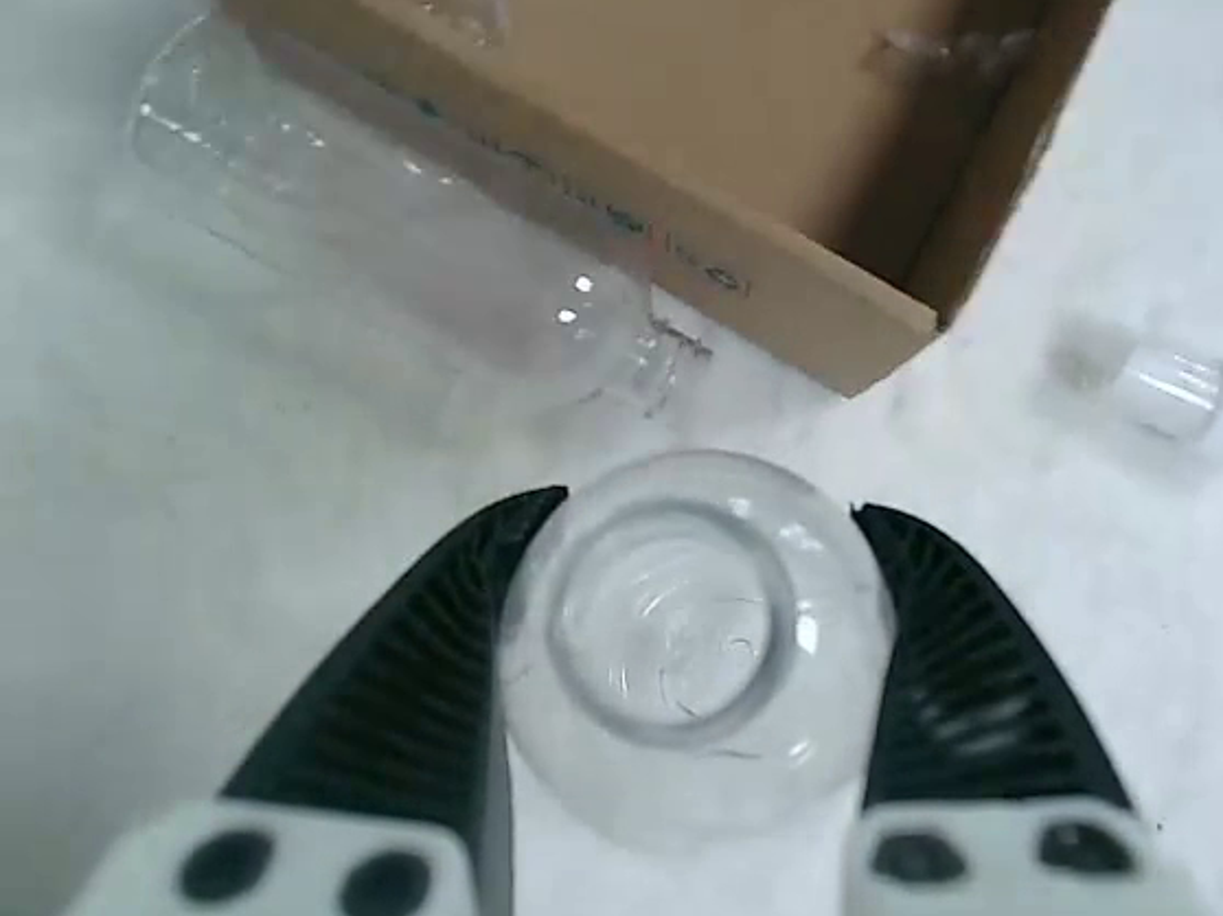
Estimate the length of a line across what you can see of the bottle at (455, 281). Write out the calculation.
Real size ≈ 13.6 cm
Endpoints: (141, 88), (660, 407)
Size in the image = sqrt((660 - 141)^2 + (407 - 88)^2) = 609 px
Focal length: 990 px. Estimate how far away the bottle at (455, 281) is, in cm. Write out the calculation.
Distance from the camera = focal length * real size / size in the image = 990 * 13.6 / 609 = 22.1 cm
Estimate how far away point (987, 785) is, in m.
0.09
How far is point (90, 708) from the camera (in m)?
0.19
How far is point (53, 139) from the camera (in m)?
0.22
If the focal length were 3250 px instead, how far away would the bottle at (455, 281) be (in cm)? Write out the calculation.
Distance from the camera = focal length * real size / size in the image = 3250 * 13.6 / 609 = 72.6 cm
